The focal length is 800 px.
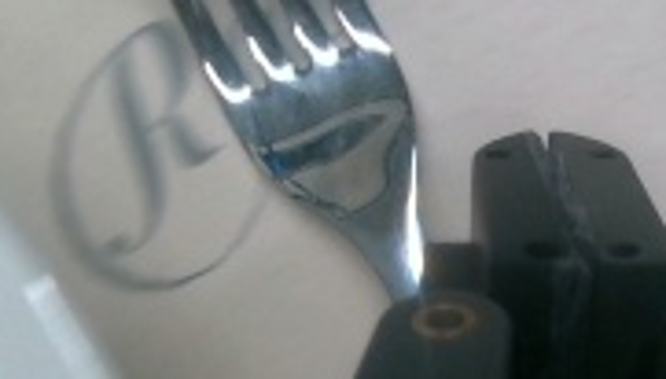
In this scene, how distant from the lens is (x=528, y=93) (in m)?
0.114

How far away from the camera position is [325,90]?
11.7 centimetres

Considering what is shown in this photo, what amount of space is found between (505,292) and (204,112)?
0.185 feet

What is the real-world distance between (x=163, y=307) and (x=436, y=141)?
1.73 inches

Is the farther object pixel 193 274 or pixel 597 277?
pixel 193 274

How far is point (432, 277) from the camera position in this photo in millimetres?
85

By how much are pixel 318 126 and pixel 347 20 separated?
0.016m

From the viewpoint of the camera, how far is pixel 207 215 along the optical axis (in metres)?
0.116

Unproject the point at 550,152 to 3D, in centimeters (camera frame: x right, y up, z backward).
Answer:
(2.9, 0.5, -10.6)

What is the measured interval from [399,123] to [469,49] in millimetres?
15

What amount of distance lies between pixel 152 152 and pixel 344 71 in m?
0.029

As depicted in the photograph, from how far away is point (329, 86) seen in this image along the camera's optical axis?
0.385 ft

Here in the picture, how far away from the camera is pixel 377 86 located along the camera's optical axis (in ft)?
0.383

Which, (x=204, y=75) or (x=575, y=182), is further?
(x=204, y=75)

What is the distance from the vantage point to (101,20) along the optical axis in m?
0.125

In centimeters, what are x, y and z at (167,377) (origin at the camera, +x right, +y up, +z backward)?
(-2.2, -2.6, -11.2)

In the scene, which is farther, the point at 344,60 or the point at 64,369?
the point at 344,60

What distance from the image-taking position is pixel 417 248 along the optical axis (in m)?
0.110

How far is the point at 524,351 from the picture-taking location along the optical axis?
0.082m

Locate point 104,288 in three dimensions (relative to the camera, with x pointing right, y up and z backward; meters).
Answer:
(-0.030, -0.014, -0.116)

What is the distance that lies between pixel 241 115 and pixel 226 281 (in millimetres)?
23
